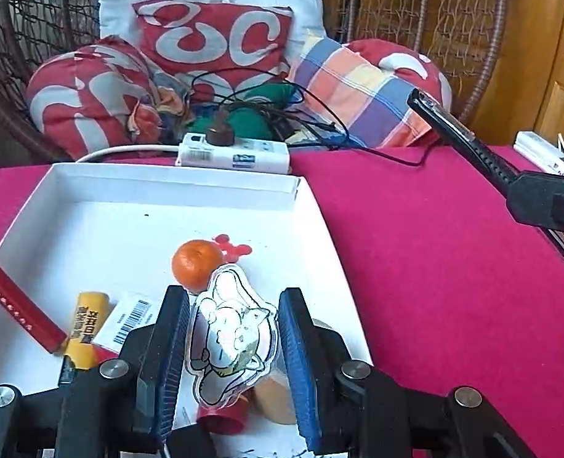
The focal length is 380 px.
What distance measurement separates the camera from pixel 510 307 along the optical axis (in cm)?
32.7

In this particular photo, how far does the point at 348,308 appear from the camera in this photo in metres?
0.254

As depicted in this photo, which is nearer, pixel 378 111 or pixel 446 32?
pixel 378 111

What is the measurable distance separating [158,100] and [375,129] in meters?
0.363

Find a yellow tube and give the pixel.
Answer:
[88,324]

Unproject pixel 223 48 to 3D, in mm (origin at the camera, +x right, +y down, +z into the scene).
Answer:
(-123, -405, 776)

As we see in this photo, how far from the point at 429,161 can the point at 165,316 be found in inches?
21.21

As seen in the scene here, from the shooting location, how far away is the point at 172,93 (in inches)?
25.25

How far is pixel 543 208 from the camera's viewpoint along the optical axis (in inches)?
4.65

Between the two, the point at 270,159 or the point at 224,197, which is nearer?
the point at 224,197

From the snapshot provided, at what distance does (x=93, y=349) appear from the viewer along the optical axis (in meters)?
0.210

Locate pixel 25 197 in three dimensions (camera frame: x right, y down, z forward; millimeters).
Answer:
(-267, -31, 331)

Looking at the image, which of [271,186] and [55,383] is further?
[271,186]

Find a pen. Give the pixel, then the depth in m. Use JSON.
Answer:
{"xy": [483, 162], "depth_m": 0.136}

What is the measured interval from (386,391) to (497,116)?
87.5 centimetres

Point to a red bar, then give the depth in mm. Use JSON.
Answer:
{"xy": [22, 303], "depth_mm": 200}

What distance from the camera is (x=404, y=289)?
330mm

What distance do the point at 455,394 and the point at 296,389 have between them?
0.125ft

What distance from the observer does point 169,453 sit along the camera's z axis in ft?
0.547

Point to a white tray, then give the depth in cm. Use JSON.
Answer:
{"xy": [176, 174], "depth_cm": 35.5}

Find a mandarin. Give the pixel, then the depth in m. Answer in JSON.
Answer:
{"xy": [197, 264], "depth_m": 0.272}

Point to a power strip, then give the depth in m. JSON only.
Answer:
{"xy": [233, 156], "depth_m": 0.418}

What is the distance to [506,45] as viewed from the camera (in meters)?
0.668
